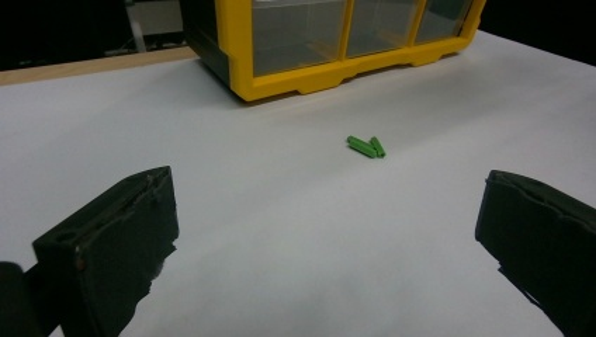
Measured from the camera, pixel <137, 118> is 0.279 m away.
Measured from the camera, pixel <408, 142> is 0.285 m away.
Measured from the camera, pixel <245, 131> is 0.277 m away.
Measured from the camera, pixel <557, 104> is 0.372 m away.
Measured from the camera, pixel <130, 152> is 0.242 m away.
